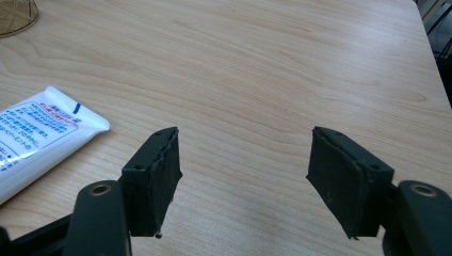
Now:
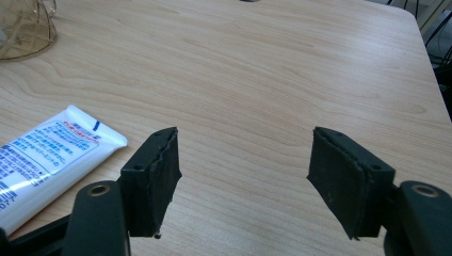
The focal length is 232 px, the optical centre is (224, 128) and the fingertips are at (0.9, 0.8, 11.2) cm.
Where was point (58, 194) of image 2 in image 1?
[31, 180]
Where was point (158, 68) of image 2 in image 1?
[146, 50]
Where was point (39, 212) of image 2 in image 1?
[10, 199]
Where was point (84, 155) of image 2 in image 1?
[61, 138]
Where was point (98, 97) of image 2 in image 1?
[81, 79]
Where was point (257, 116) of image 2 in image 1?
[250, 102]
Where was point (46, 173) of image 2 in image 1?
[15, 156]
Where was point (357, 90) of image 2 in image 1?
[355, 76]
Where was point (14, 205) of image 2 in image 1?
out of view
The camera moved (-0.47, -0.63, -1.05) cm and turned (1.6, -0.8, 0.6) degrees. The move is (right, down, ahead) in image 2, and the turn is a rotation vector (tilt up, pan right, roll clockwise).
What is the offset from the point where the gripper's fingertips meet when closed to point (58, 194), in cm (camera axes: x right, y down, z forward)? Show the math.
Match in image 1: (31, 180)
Lens distortion: small
With the camera's turn undone = (31, 180) rotated by (-1.6, 0.8, -0.6) degrees = (36, 188)
Disparity in x = 36 − 58 = -22 px
Pixels from centre = 36 − 224 = -188 px
Depth = (focal length × move right − pixels from centre × move ahead) ÷ disparity = (232 × (-0.47) − (-188) × (-1.05)) ÷ (-22) = (-109.04 − 197.4) ÷ (-22) = -306.44 ÷ (-22) = 13.9 cm
Right of the camera ≈ -10.1 cm
Down from the camera ≈ 4.0 cm
From the fingertips = (right, down, depth) − fingertips = (-10.1, 4.0, 13.9) − (0.9, 0.8, 11.2) = (-11.0, 3.2, 2.7) cm
Between the fingers? no
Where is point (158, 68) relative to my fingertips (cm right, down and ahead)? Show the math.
Match in image 1: (146, 50)
Lens distortion: small
With the camera's turn undone = (146, 50) rotated by (-1.6, 0.8, -0.6) degrees = (149, 58)
Disparity in y = 58 − 68 = -10 px
Pixels from centre = 58 − 128 = -70 px
Depth = (focal length × move down − pixels from centre × move ahead) ÷ disparity = (232 × (-0.63) − (-70) × (-1.05)) ÷ (-10) = (-146.16 − 73.5) ÷ (-10) = -219.66 ÷ (-10) = 22.0 cm
Right of the camera = (x − centre x) × depth ÷ focal length = (158 − 224) × 22.0 ÷ 232 = -6.3 cm
Down from the camera = (y − centre y) × depth ÷ focal length = (68 − 128) × 22.0 ÷ 232 = -5.7 cm
From the fingertips = (right, down, depth) − fingertips = (-6.3, -5.7, 22.0) − (0.9, 0.8, 11.2) = (-7.2, -6.5, 10.8) cm
Between the fingers? no
